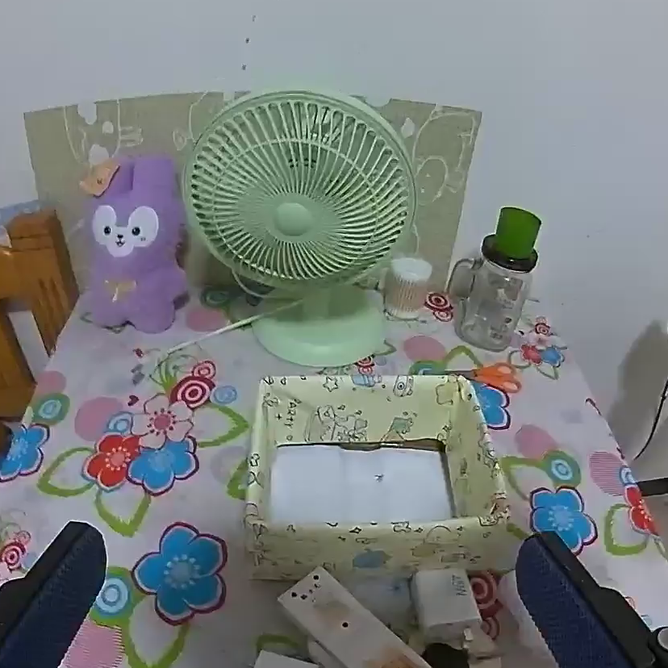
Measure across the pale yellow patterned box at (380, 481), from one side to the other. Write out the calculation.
Real span ≈ 17.7 cm
Opposite edges: (376, 376), (384, 575)
Span in pixels = √((384 − 376)² + (575 − 376)²) = 199 px
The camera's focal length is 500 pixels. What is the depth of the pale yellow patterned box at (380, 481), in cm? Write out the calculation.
Distance from the camera = focal length × real span / span in pixels = 500 × 17.7 / 199 = 44.5 cm
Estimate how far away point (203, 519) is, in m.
0.448
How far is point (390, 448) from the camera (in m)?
0.508
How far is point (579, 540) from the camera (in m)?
0.437
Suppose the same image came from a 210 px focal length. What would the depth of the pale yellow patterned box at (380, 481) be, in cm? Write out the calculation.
Distance from the camera = focal length × real span / span in pixels = 210 × 17.7 / 199 = 18.7 cm
